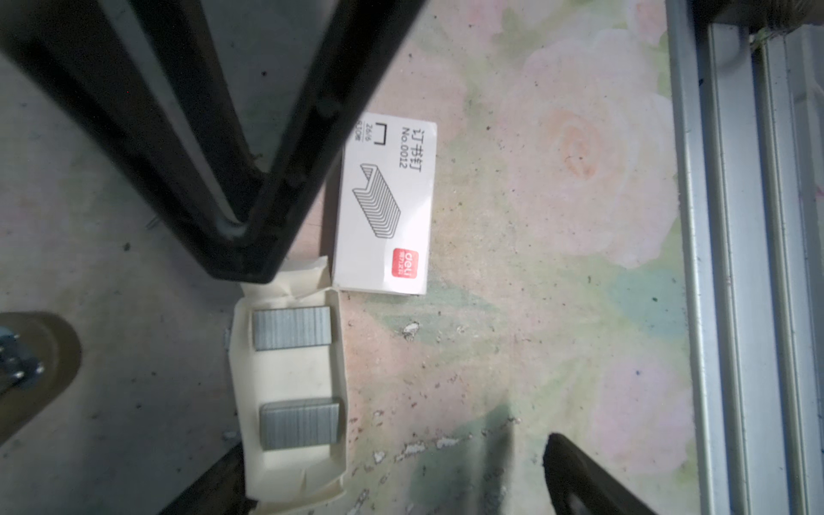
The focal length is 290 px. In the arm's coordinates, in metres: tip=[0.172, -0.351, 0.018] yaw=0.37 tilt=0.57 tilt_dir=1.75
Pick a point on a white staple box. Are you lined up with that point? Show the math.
White staple box: pixel (383, 209)
Going straight down, the gripper lands at: (394, 435)
Gap right in the image: about -0.005 m
Gap up in the image: about 0.073 m
Image right, in the arm's axes = (cos(yaw), sin(yaw)) = (cos(0.37), sin(0.37)) = (0.932, 0.362)
Image up, in the arm's axes = (-sin(yaw), cos(yaw)) = (-0.362, 0.932)
Move = gap right * image right + gap up * image up = -0.005 * (0.932, 0.362) + 0.073 * (-0.362, 0.932) = (-0.031, 0.066) m
New position = tip + move = (0.172, -0.351) + (-0.031, 0.066) = (0.141, -0.285) m
Distance to move = sqrt((-0.031)^2 + 0.066^2) = 0.073 m
Lined up (within 0.02 m)? 0.073 >= 0.02, so no
